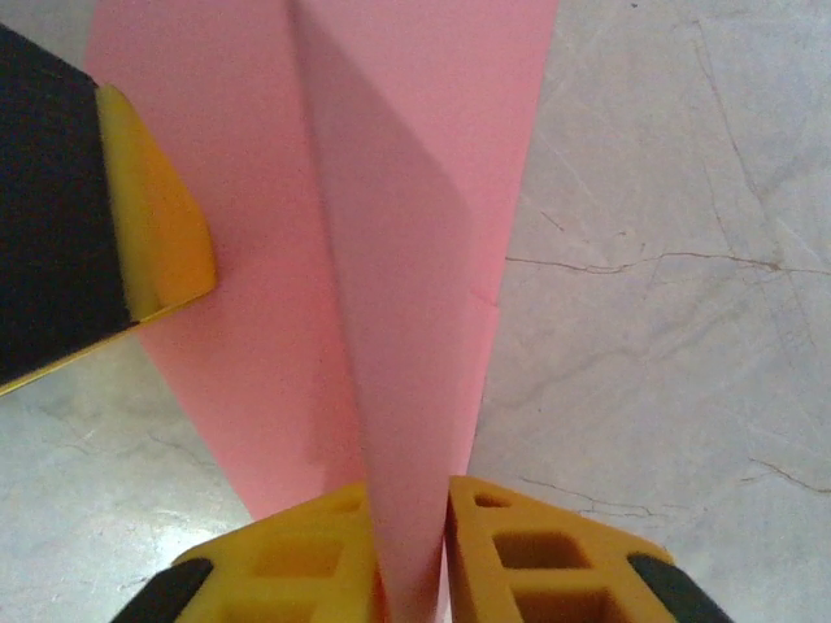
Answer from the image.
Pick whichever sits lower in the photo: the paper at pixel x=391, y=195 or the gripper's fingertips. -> The gripper's fingertips
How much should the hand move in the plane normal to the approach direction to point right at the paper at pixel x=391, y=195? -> 0.6 centimetres left; 4.7 centimetres up
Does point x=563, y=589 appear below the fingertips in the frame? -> Yes
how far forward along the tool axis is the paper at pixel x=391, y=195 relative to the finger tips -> Approx. 4.3 centimetres
